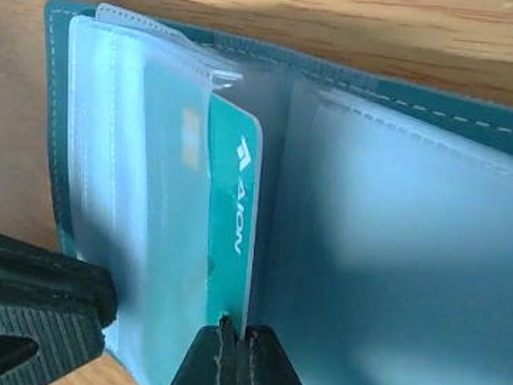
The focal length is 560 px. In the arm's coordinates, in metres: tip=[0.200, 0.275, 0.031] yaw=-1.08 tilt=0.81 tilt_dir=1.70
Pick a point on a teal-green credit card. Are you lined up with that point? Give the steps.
Teal-green credit card: pixel (234, 131)
Going straight down, the gripper lands at: (250, 348)
Error right in the image ≈ -0.002 m
Error up in the image ≈ 0.039 m
Image right, in the arm's axes = (cos(yaw), sin(yaw)) = (cos(-1.08), sin(-1.08)) = (0.471, -0.882)
Image up, in the arm's axes = (-sin(yaw), cos(yaw)) = (0.882, 0.471)
Move = error right · image right + error up · image up = -0.002 · (0.471, -0.882) + 0.039 · (0.882, 0.471) = (0.033, 0.020) m
Target = tip + move = (0.200, 0.275) + (0.033, 0.020) = (0.233, 0.295) m
Distance to move = √(0.033² + 0.020²) = 0.039 m
Lined up (within 0.02 m)? 0.039 ≥ 0.02, so no
